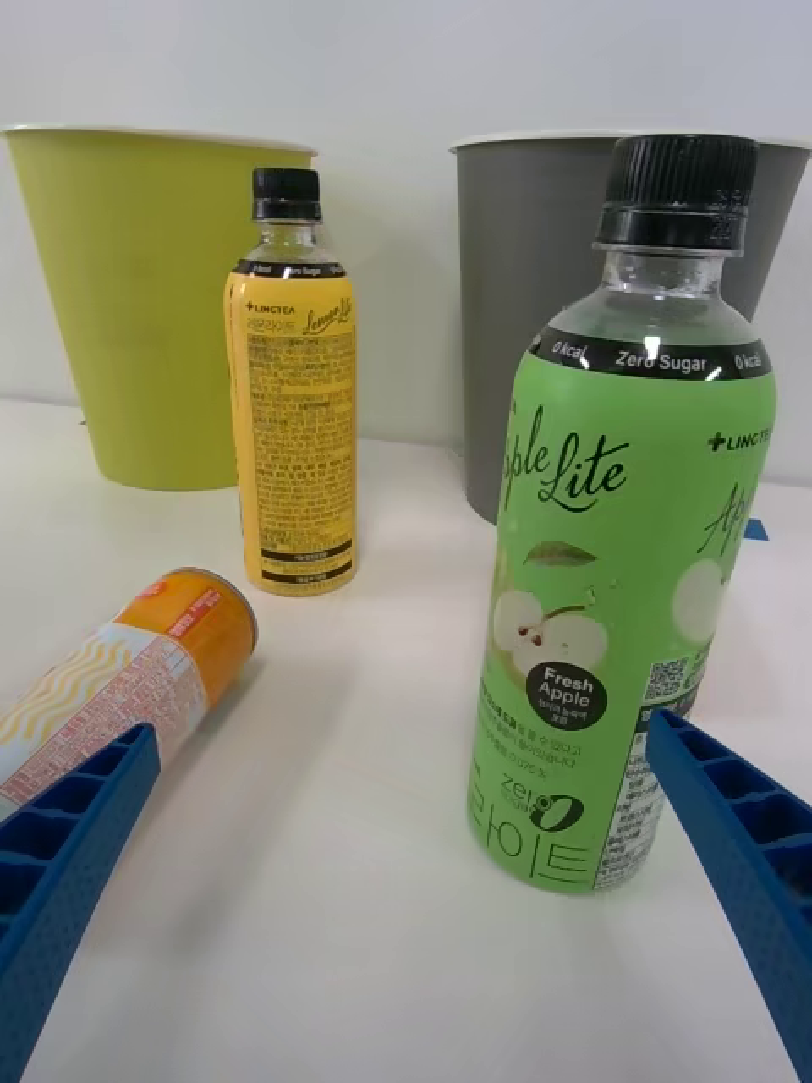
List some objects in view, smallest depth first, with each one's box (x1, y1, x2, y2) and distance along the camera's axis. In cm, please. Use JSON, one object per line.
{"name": "green bottle", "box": [469, 135, 775, 893], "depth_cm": 13.9}
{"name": "orange can", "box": [0, 569, 257, 821], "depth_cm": 23.5}
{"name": "yellow bottle", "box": [225, 168, 355, 596], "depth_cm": 29.4}
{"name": "gray bin", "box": [453, 134, 809, 521], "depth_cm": 34.7}
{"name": "lime green bin", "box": [5, 127, 315, 489], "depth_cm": 40.0}

